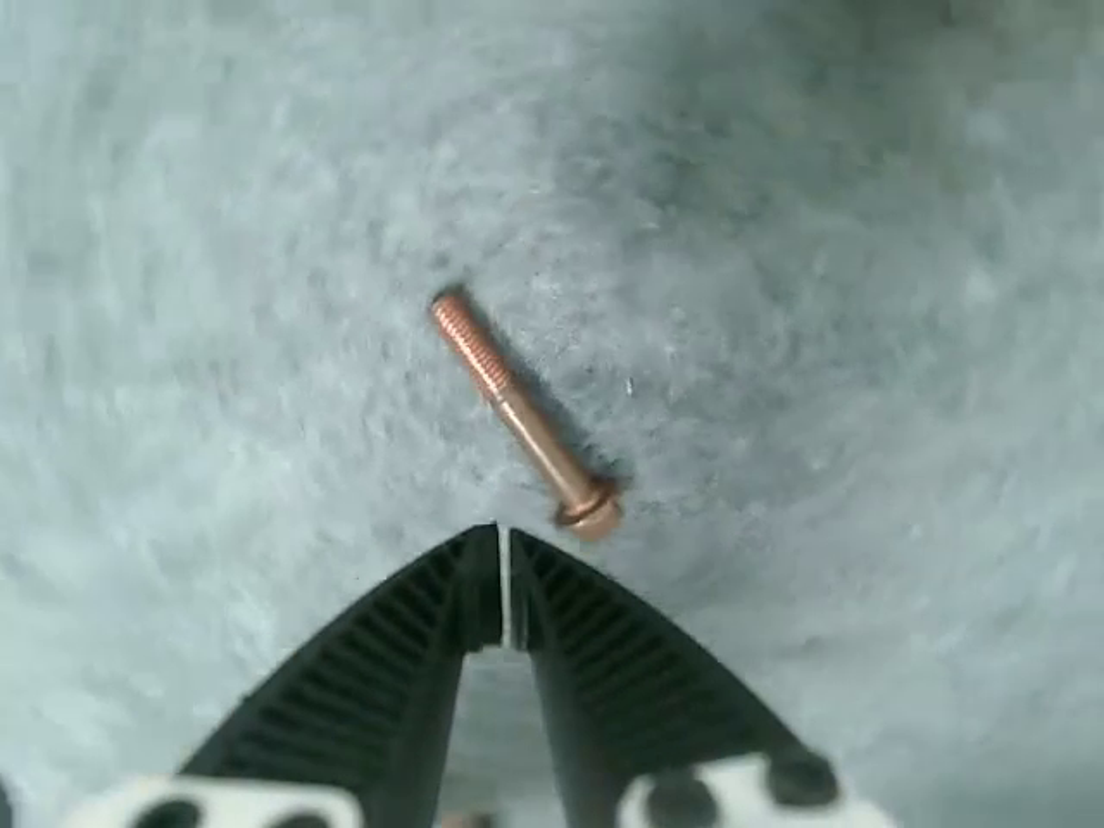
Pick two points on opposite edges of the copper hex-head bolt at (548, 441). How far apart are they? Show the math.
Real size ≈ 8.0 cm
Endpoints: (456, 290), (605, 535)
Size in pixels = sqrt((605 - 456)^2 + (535 - 290)^2) = 287 px
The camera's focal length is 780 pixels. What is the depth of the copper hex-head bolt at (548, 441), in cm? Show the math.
Depth = focal length * real size / size in pixels = 780 * 8.0 / 287 = 21.7 cm
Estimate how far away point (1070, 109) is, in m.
0.185
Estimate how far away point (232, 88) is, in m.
0.176
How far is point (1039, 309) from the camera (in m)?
0.203
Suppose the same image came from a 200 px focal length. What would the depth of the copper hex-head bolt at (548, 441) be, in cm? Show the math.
Depth = focal length * real size / size in pixels = 200 * 8.0 / 287 = 5.6 cm
